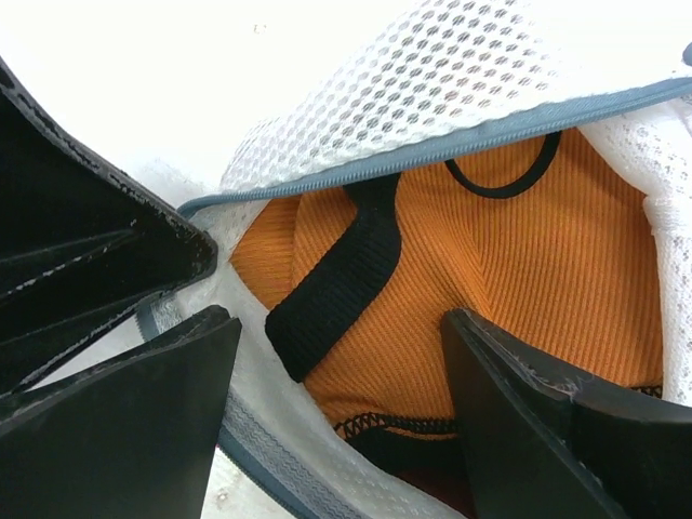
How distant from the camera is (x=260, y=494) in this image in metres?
0.198

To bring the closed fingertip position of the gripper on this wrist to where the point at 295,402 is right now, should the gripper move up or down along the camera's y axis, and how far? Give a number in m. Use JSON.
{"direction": "down", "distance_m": 0.025}

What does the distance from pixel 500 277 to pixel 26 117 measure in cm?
12.7

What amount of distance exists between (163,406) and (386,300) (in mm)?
68

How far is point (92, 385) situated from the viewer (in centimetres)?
8.1

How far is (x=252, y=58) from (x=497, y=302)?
16.3 cm

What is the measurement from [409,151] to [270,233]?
5.3 cm

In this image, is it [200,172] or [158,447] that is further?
[200,172]

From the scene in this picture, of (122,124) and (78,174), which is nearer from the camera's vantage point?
(78,174)

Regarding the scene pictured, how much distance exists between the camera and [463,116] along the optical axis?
11.4 cm

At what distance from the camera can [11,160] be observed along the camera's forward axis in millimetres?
90

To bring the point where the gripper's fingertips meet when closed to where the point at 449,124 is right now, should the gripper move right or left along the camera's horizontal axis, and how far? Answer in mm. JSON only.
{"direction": "right", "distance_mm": 28}

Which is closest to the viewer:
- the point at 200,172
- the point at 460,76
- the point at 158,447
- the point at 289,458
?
the point at 158,447

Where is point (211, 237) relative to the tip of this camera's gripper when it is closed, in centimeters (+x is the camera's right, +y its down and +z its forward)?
(-4.0, -2.5, 0.0)

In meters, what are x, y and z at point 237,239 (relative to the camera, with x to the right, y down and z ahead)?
(-0.035, -0.006, 0.150)

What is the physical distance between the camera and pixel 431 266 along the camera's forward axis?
0.141 meters

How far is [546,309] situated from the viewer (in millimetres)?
139

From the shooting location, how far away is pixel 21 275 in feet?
0.321

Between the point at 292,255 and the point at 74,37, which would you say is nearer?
the point at 292,255

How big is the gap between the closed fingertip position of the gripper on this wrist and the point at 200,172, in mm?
108

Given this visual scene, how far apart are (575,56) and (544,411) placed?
0.089 m

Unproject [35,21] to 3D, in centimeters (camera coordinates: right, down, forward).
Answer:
(-14.6, -11.2, 21.8)

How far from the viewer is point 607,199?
0.460 feet

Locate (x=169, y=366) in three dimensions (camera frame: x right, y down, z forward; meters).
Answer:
(-0.037, 0.022, 0.098)

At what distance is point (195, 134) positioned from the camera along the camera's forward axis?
21.7cm

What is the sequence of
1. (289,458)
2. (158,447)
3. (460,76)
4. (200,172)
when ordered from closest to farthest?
(158,447)
(460,76)
(289,458)
(200,172)
